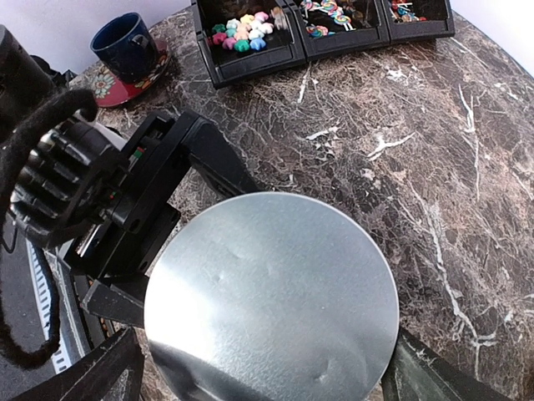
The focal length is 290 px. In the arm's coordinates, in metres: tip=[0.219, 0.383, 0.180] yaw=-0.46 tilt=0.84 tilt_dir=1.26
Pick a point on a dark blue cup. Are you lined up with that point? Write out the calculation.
Dark blue cup: pixel (125, 46)
Going straight down, the gripper lands at: (260, 346)
Offset right in the image ~ -0.207 m
Offset up in the image ~ 0.342 m
Image right, in the arm's axes = (cos(yaw), sin(yaw)) = (cos(-0.46), sin(-0.46)) = (0.896, -0.444)
Image up, in the arm's axes = (-sin(yaw), cos(yaw)) = (0.444, 0.896)
Move = offset right * image right + offset up * image up = -0.207 * (0.896, -0.444) + 0.342 * (0.444, 0.896) = (-0.034, 0.398) m
New position = tip + move = (0.219, 0.383) + (-0.034, 0.398) = (0.185, 0.781) m
Length of the move = sqrt((-0.034)**2 + 0.398**2) = 0.399 m
Lined up (within 0.02 m)? 0.399 >= 0.02, so no
